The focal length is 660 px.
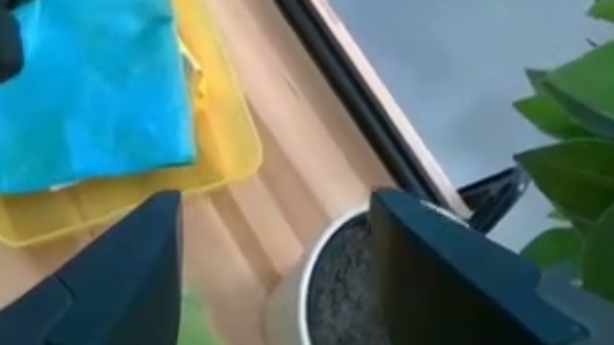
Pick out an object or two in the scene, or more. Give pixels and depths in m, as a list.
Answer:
- tray (229, 152): 0.520 m

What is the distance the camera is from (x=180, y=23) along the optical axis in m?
0.53

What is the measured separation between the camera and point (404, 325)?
0.312 ft

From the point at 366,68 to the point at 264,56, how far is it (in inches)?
3.56

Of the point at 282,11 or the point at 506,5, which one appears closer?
the point at 282,11

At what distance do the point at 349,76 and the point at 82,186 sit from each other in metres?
0.24

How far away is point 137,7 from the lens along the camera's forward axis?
0.50 metres

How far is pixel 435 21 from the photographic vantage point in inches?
66.47

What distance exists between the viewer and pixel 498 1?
1.77m

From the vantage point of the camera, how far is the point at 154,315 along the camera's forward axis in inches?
3.13

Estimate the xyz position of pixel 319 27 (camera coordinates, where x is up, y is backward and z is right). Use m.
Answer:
(0.127, -0.574, 0.009)

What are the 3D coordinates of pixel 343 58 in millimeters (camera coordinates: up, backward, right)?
(99, -575, 30)

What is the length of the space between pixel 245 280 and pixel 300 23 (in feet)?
0.73

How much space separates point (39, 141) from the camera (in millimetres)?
454

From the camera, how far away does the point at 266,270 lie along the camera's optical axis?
514 millimetres

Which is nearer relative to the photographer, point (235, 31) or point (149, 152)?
point (149, 152)

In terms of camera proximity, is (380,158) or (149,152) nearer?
(149,152)

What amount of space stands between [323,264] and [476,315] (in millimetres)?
327
